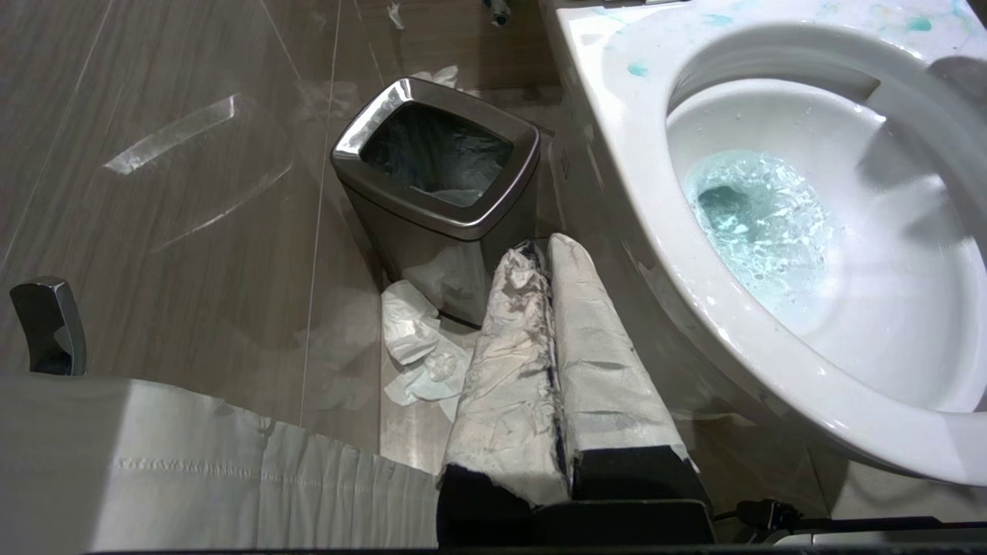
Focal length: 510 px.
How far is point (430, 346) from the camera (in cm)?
75.8
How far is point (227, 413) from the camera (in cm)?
19.0
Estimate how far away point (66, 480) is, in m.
0.136
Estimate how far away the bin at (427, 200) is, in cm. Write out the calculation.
Real span ≈ 28.9 cm
Opposite edges: (386, 272), (485, 102)
Apparent span = √((485 − 386)² + (272 − 102)²) = 197 px
Distance from the camera = focal length × real span ÷ apparent span = 510 × 28.9 ÷ 197 = 74.8 cm
